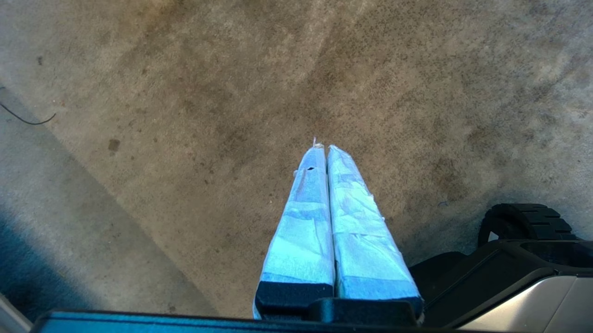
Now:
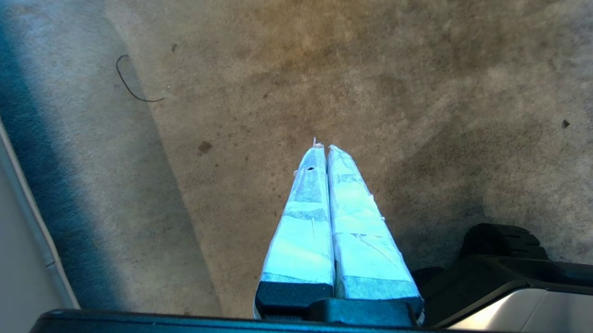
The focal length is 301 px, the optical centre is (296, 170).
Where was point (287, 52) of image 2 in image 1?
[143, 18]
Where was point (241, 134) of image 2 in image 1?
[139, 118]
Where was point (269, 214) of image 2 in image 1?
[201, 185]
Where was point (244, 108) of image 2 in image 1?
[130, 92]
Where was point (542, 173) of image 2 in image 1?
[459, 29]
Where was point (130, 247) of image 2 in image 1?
[93, 265]
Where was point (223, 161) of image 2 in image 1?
[136, 151]
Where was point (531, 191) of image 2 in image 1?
[455, 54]
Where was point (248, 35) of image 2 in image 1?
[100, 18]
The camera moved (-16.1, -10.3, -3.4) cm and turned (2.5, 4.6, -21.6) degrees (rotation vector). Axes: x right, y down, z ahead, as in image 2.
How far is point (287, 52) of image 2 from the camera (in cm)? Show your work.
Same point in image 1: (143, 18)
Lens distortion: small
Corrected for the turn = (143, 18) rotated by (-2.5, -4.6, 21.6) degrees = (183, -21)
Parallax in x = 183 − 287 = -104 px
Pixels from centre = 183 − 296 = -113 px
Depth = (focal length × move right − pixels from centre × move ahead) ÷ parallax = (301 × (-16.1) − (-113) × (-3.4)) ÷ (-104) = (-4846.1 − 384.2) ÷ (-104) = -5230.3 ÷ (-104) = 50.3 cm
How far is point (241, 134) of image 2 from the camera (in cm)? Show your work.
Same point in image 1: (139, 118)
Lens distortion: small
Corrected for the turn = (139, 118) rotated by (-2.5, -4.6, 21.6) degrees = (139, 69)
Parallax in x = 139 − 241 = -102 px
Pixels from centre = 139 − 296 = -157 px
Depth = (focal length × move right − pixels from centre × move ahead) ÷ parallax = (301 × (-16.1) − (-157) × (-3.4)) ÷ (-102) = (-4846.1 − 533.8) ÷ (-102) = -5379.9 ÷ (-102) = 52.7 cm
